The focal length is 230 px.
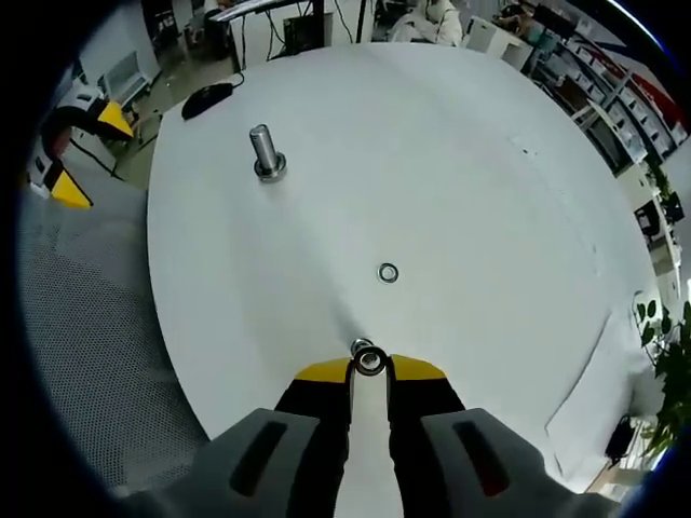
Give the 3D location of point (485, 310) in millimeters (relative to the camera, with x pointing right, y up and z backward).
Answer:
(126, -54, -204)

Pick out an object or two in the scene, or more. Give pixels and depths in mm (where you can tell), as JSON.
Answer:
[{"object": "threaded stud", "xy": [360, 348]}, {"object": "large bolt", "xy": [265, 154], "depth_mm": 199}, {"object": "dark computer mouse", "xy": [205, 99], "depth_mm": 281}, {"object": "spare washer", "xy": [389, 271], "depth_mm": 210}]

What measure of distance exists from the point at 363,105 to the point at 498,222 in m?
0.26

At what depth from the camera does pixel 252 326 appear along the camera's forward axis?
0.18 metres

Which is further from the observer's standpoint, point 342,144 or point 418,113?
point 418,113

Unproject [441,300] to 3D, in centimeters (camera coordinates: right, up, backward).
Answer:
(7.5, -4.1, -20.4)

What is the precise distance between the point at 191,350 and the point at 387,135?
342 mm

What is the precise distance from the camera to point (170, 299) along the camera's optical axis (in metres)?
0.18

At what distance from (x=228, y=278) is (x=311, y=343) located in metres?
0.10

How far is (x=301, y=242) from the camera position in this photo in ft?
0.70

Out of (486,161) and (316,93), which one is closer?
(486,161)

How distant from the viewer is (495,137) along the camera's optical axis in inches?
11.80

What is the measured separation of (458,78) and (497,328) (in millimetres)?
530

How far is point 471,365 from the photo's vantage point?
0.18m

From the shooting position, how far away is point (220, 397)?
0.513ft

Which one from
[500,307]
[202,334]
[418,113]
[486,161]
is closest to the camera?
[202,334]

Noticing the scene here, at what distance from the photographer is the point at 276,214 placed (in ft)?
0.72

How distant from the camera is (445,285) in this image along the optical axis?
209 millimetres
